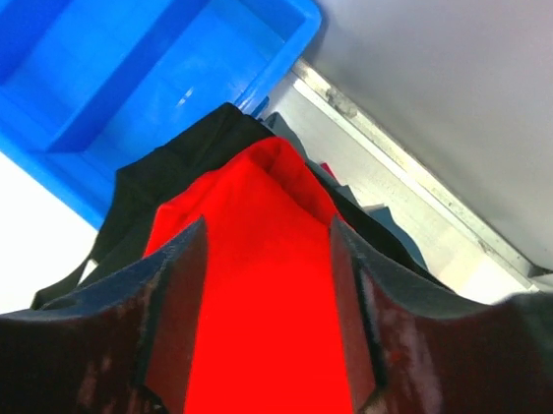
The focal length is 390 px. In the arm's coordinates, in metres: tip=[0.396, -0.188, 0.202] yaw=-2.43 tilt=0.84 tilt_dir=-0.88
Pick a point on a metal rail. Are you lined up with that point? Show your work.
Metal rail: at (409, 189)
Going straight down, the gripper lands at: (271, 211)
Gap right in the image ≈ 0.121 m
Gap up in the image ≈ 0.003 m
Image right, in the arm's axes = (cos(yaw), sin(yaw)) = (cos(-2.43), sin(-2.43)) = (-0.757, -0.653)
Image up, in the arm's axes = (-sin(yaw), cos(yaw)) = (0.653, -0.757)
Move = gap right · image right + gap up · image up = 0.121 · (-0.757, -0.653) + 0.003 · (0.653, -0.757) = (-0.090, -0.081) m
New position = tip + move = (0.396, -0.188) + (-0.090, -0.081) = (0.306, -0.269) m
Distance to move = √((-0.090)² + (-0.081)²) = 0.121 m
Lined up (within 0.02 m)? 0.121 ≥ 0.02, so no
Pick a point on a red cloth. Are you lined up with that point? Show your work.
Red cloth: at (263, 316)
Going straight down, the gripper lands at: (271, 211)
Gap right in the image ≈ -0.006 m
Gap up in the image ≈ -0.061 m
Image right, in the arm's axes = (cos(yaw), sin(yaw)) = (cos(-2.43), sin(-2.43)) = (-0.757, -0.653)
Image up, in the arm's axes = (-sin(yaw), cos(yaw)) = (0.653, -0.757)
Move = gap right · image right + gap up · image up = -0.006 · (-0.757, -0.653) + (-0.061) · (0.653, -0.757) = (-0.035, 0.050) m
New position = tip + move = (0.396, -0.188) + (-0.035, 0.050) = (0.361, -0.138) m
Distance to move = √((-0.035)² + 0.050²) = 0.061 m
Lined up (within 0.02 m)? 0.061 ≥ 0.02, so no
